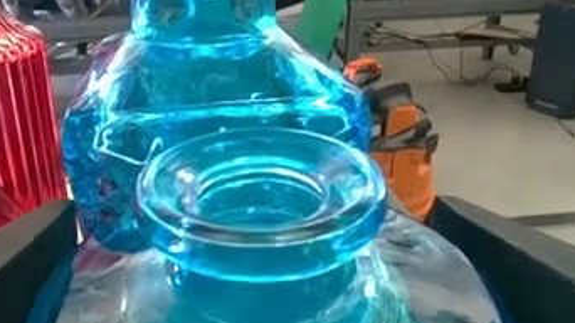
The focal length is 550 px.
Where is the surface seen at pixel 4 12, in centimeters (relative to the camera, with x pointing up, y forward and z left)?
(5.4, 18.3, 10.3)

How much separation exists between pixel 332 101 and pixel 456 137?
9.612 feet

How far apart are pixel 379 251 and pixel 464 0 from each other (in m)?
3.734

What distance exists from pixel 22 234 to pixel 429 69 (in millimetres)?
4006

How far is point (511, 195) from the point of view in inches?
95.10

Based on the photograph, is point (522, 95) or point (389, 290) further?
point (522, 95)

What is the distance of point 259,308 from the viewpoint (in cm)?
7.2

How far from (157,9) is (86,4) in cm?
315.0

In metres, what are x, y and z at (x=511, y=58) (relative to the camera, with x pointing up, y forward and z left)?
(0.688, 3.792, -1.452)

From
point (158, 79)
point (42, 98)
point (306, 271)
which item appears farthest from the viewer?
point (42, 98)

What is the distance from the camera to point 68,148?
115mm

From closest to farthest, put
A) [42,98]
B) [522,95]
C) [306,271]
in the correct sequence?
[306,271], [42,98], [522,95]

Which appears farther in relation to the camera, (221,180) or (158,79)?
(158,79)

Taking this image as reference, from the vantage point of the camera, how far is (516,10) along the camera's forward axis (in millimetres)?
3587

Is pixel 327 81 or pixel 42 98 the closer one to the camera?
pixel 327 81

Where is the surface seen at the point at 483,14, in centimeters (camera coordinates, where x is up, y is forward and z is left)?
(93.1, 358.1, -121.0)

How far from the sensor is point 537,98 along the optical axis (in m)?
3.308

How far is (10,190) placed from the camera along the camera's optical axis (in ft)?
0.616

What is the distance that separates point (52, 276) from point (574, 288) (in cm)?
7.6

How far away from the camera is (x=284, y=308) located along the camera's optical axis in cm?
7.2

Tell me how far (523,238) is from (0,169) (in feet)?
0.543

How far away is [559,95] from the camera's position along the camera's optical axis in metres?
3.194

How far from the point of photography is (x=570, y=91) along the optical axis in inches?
123.61
